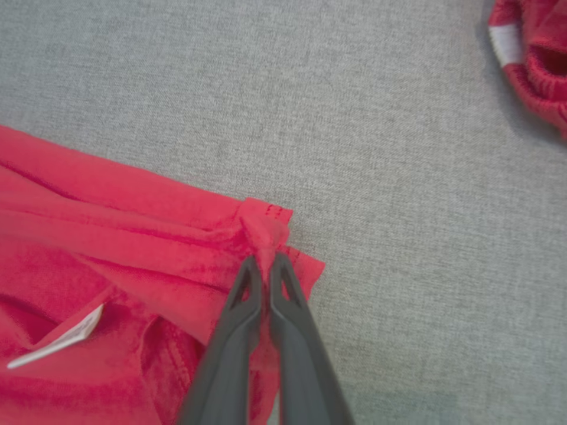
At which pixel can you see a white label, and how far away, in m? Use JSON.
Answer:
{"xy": [59, 342], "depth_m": 0.106}

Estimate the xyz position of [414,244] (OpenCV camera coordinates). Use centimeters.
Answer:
(5.6, 1.4, 12.9)

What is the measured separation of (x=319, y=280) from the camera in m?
0.125

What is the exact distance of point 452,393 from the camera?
120mm

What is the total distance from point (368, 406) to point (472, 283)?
0.068 meters

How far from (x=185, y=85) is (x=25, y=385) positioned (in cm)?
15.4

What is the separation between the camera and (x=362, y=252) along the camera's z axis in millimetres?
128

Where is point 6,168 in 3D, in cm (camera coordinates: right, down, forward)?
(-12.6, -2.1, 12.2)

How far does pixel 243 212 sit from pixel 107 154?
0.072m

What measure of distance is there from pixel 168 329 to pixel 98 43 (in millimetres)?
147

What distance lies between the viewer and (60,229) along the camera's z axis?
0.373 feet

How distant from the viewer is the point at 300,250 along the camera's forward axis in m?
0.127

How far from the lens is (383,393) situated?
11.9 centimetres

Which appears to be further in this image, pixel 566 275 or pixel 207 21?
pixel 207 21

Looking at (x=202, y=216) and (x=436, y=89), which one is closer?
(x=202, y=216)

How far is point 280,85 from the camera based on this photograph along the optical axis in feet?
0.467

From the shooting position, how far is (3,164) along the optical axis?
125mm
